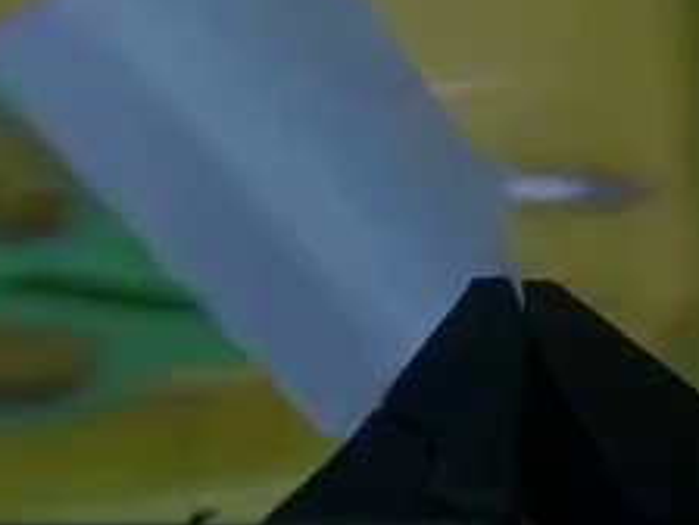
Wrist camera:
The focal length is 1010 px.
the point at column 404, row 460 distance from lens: 6.8 cm.
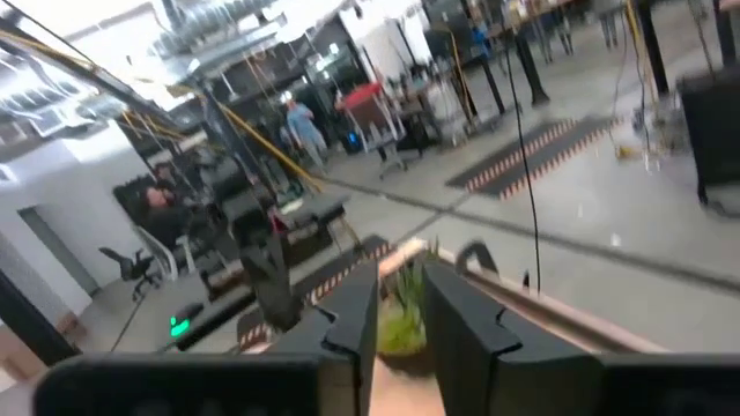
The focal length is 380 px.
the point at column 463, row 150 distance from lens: 488.5 cm.
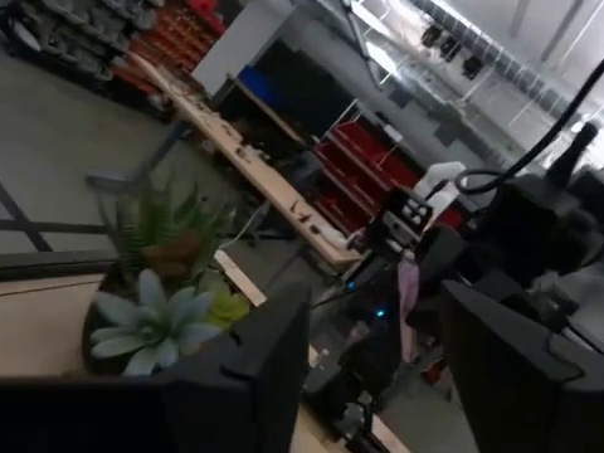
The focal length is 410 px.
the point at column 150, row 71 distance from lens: 252.8 cm.
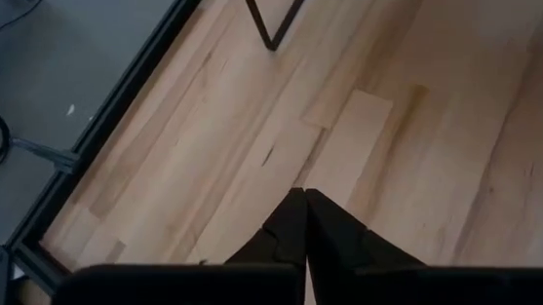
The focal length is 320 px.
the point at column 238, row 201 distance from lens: 32.0 cm.
